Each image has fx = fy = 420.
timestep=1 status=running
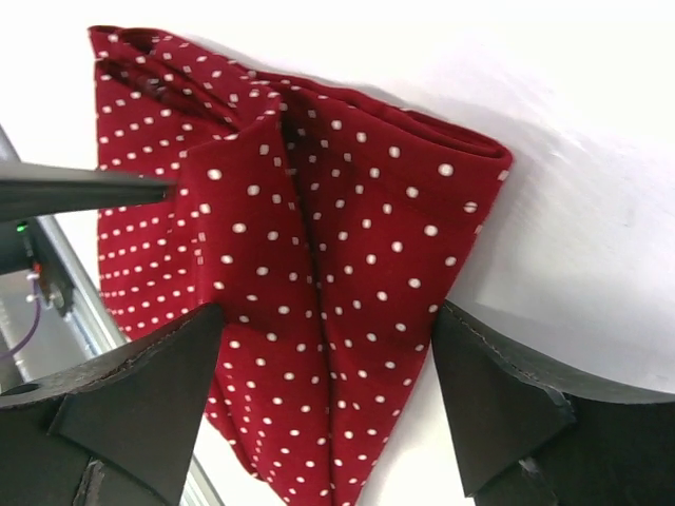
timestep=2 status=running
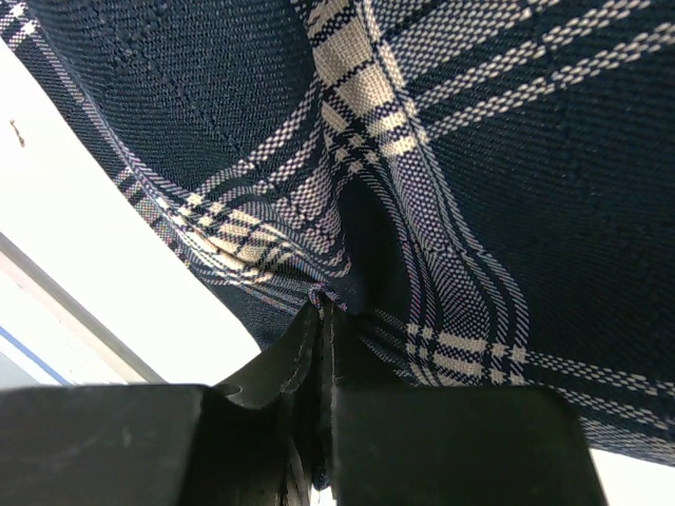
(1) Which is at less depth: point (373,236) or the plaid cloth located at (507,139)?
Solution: The plaid cloth located at (507,139).
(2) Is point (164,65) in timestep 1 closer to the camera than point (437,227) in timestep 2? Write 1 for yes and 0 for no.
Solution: 0
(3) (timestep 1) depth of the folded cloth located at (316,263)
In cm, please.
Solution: About 15.2cm.
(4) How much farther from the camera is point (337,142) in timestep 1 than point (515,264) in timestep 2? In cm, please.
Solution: 3.7cm.
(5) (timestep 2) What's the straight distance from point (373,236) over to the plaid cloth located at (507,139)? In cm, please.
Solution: About 4.7cm.
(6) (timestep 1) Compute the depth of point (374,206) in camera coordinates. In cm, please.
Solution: About 13.2cm.
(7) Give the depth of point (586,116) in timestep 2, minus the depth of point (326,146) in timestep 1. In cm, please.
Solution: -6.4cm.
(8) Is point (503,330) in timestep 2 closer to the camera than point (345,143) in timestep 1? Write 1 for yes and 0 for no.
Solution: 1
